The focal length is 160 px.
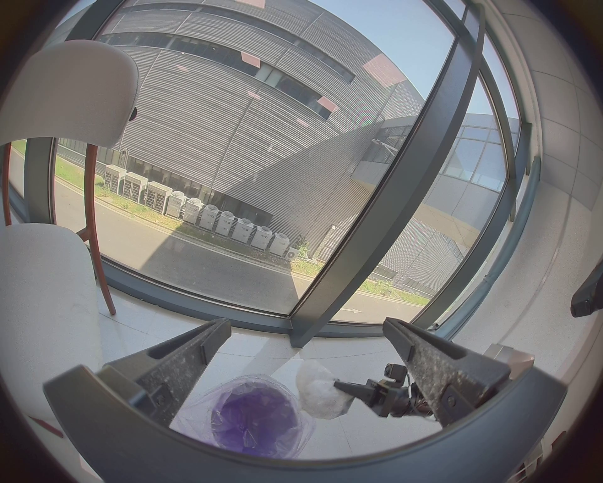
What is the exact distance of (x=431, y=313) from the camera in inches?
45.98

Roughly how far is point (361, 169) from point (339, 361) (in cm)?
92.9

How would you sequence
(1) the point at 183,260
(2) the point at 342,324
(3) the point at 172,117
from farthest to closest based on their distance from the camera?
(2) the point at 342,324, (1) the point at 183,260, (3) the point at 172,117

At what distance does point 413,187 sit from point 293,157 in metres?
0.389

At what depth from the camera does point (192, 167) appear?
0.430 metres

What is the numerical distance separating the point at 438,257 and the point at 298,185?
1064 millimetres

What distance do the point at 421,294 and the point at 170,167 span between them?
165.2cm

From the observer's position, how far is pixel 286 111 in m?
0.422

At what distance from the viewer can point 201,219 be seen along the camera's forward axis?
513 millimetres

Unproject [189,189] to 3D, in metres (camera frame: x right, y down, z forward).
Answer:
(-0.368, -0.173, 0.455)

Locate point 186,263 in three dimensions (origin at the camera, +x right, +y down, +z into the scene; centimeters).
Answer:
(-46.1, 8.4, 56.3)

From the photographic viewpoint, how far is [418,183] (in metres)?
0.417

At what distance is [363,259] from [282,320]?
515 millimetres

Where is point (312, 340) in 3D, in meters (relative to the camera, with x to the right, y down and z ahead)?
(0.058, 0.534, 0.806)

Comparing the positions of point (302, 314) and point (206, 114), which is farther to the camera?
point (302, 314)

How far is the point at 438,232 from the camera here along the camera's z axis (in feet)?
2.667

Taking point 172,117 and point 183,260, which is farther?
point 183,260

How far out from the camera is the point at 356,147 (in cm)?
50.7

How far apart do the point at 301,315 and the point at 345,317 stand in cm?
37.9

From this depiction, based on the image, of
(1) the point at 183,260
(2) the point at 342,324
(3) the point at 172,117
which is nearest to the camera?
(3) the point at 172,117

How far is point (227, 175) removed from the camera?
0.470 m

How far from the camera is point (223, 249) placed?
23.00 inches

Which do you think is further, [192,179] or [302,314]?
[302,314]
